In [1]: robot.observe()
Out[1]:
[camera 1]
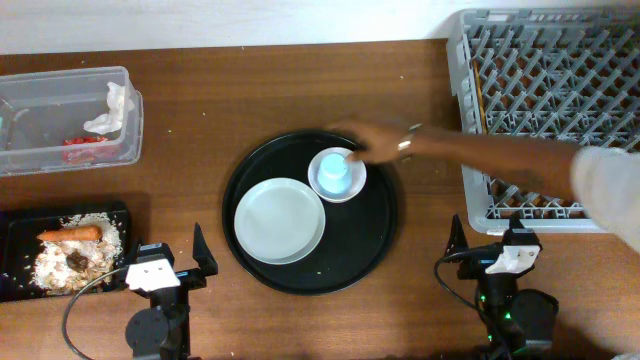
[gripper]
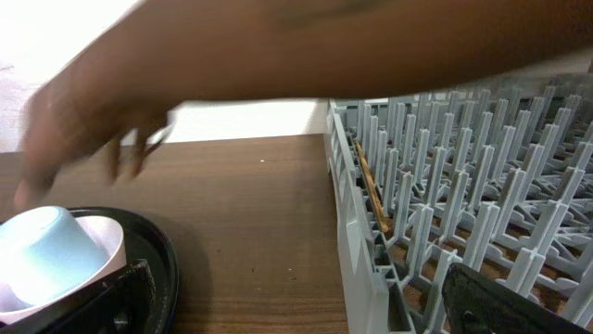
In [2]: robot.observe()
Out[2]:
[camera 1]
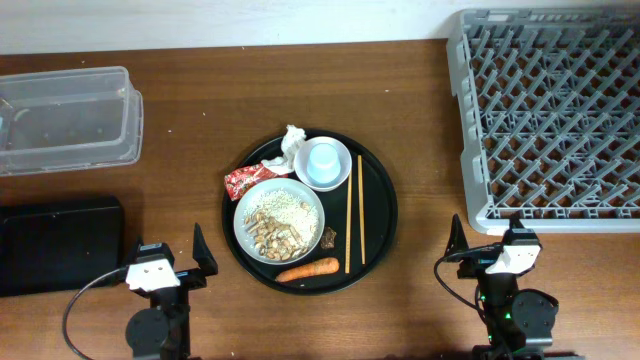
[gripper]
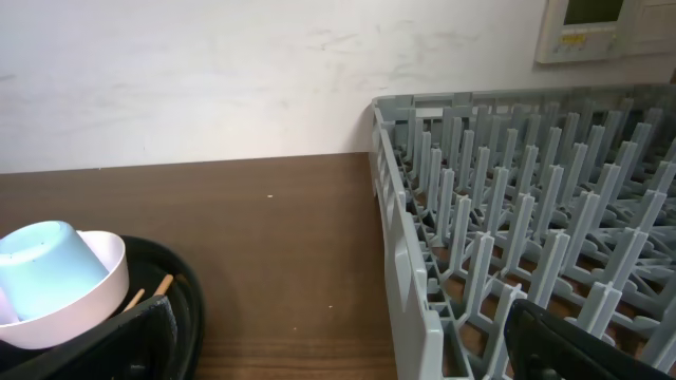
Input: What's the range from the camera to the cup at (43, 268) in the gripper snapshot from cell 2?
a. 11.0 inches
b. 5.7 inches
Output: a.
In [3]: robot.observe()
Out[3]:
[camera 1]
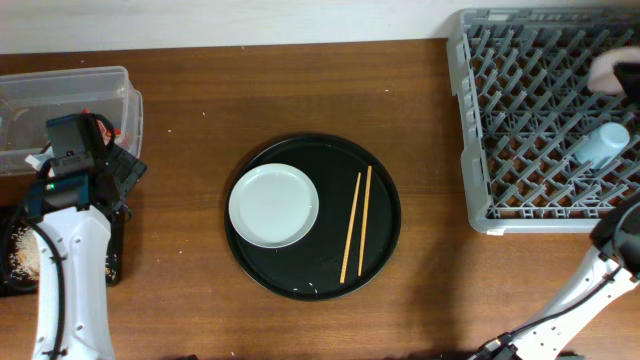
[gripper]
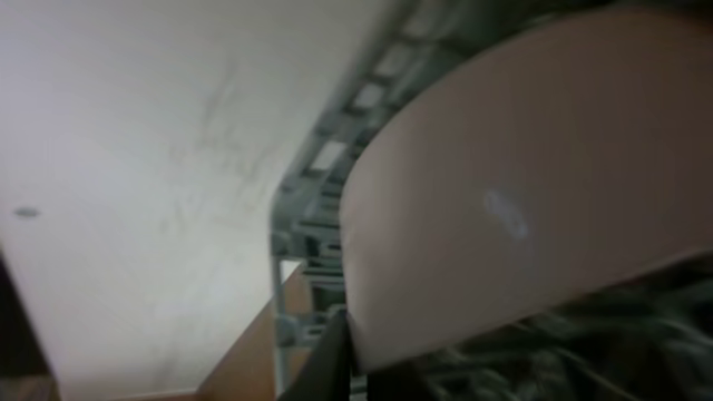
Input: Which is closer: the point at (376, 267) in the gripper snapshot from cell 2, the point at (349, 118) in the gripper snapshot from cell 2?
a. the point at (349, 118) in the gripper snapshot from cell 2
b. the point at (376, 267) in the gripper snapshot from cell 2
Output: b.
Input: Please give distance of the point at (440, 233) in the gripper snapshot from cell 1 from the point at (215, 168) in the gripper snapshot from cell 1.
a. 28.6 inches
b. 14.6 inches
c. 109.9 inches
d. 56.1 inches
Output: b.
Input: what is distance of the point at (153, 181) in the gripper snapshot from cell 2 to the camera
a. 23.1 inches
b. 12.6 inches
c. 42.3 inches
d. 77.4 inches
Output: a.
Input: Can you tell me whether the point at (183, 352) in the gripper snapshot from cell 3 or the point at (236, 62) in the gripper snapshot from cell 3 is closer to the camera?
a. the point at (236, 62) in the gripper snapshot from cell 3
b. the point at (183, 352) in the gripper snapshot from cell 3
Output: a.
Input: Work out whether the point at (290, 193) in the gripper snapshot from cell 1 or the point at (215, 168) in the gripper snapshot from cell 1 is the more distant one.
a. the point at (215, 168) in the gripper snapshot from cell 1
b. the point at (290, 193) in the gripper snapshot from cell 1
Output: a.
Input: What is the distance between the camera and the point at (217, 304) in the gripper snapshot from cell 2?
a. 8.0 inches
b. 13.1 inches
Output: b.
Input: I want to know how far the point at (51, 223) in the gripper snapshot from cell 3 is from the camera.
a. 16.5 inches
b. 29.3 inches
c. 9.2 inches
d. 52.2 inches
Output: a.
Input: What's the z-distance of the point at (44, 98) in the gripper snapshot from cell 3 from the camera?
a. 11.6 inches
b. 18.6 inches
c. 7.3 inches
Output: a.
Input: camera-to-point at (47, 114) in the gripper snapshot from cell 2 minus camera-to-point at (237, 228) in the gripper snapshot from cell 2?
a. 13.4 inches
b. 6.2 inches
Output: b.
